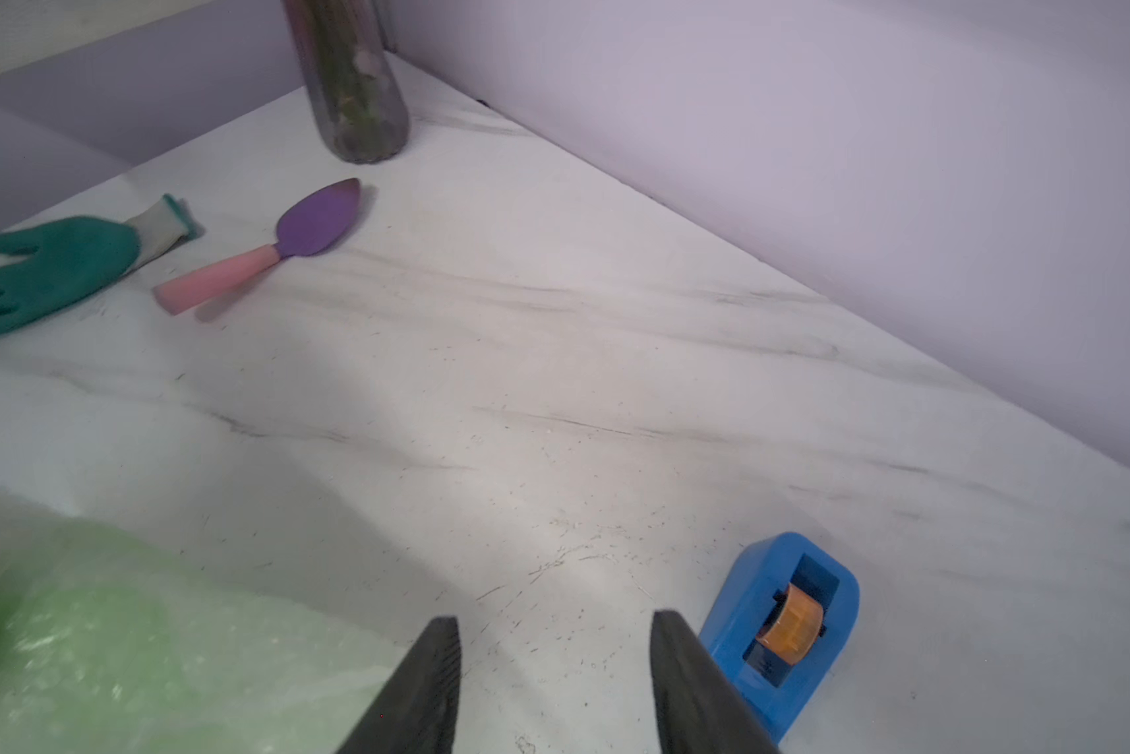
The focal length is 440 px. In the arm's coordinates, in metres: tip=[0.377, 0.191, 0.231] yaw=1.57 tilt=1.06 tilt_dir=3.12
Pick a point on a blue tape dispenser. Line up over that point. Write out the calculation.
Blue tape dispenser: pixel (783, 630)
Where the gripper would land: (542, 686)
Offset right in the picture ≈ 0.129 m
Offset up in the picture ≈ 0.023 m
Picture right, in the arm's axes = (cos(yaw), sin(yaw)) = (cos(1.57), sin(1.57)) = (0.001, 1.000)
Picture up, in the arm's axes = (-sin(yaw), cos(yaw)) = (-1.000, 0.001)
Move = offset right * picture right + offset up * picture up = 0.129 * (0.001, 1.000) + 0.023 * (-1.000, 0.001) = (-0.023, 0.129) m
New position = tip + move = (0.377, 0.191) + (-0.023, 0.129) = (0.354, 0.320) m
Length of the move = sqrt((-0.023)^2 + 0.129^2) = 0.131 m
Lined up already (within 0.02 m)? 0.131 >= 0.02, so no
